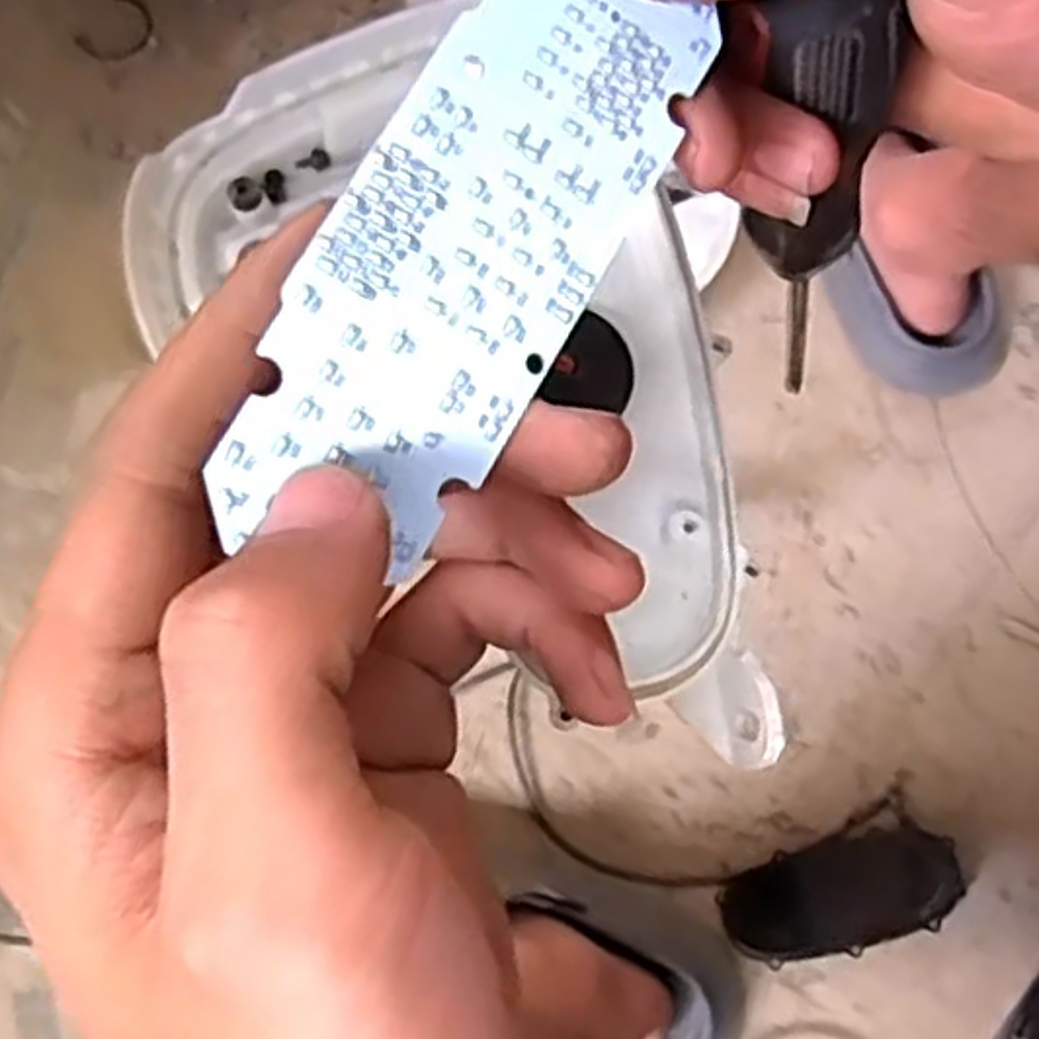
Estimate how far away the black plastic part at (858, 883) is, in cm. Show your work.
Opposite edges: (727, 934), (959, 857)
Physical size ≈ 13.4 cm
Apparent size = √((959 - 727)² + (934 - 857)²) = 244 px
Focal length ≈ 1210 px
Distance = focal length · physical size / apparent size = 1210 · 13.4 / 244 = 66.5 cm
